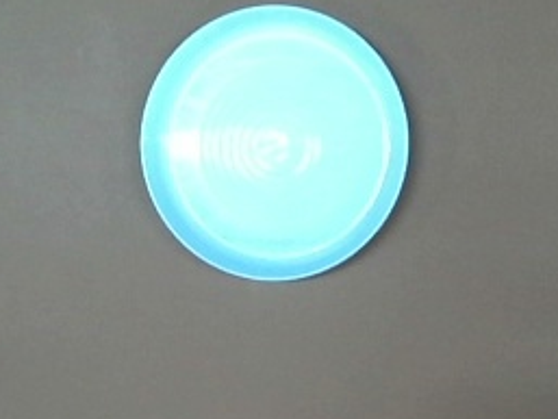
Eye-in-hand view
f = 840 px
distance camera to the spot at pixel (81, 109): 0.626 meters
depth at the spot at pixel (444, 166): 0.585 meters
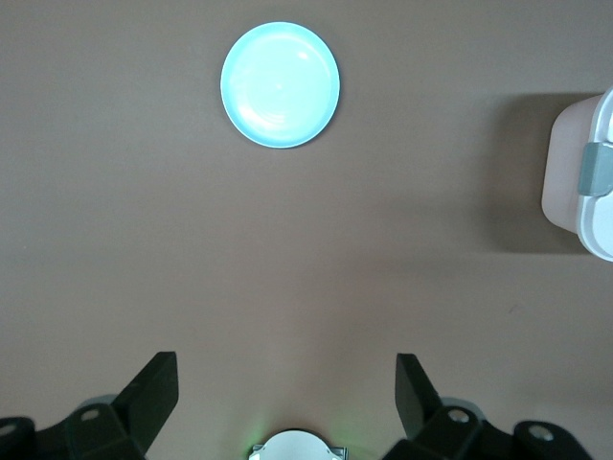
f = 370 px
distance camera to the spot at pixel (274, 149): 0.611 meters
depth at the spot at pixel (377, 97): 0.587 meters
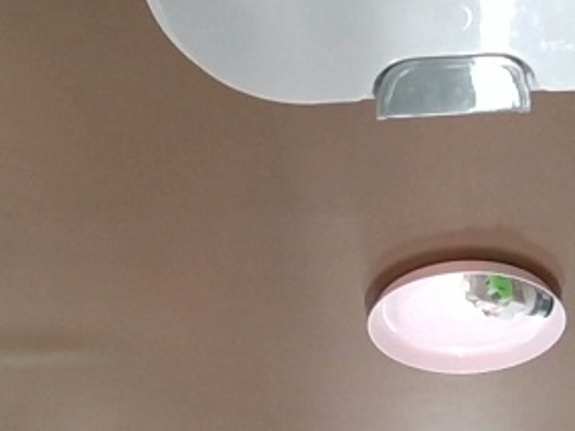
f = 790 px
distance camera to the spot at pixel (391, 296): 0.707 meters
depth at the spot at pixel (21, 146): 0.601 meters
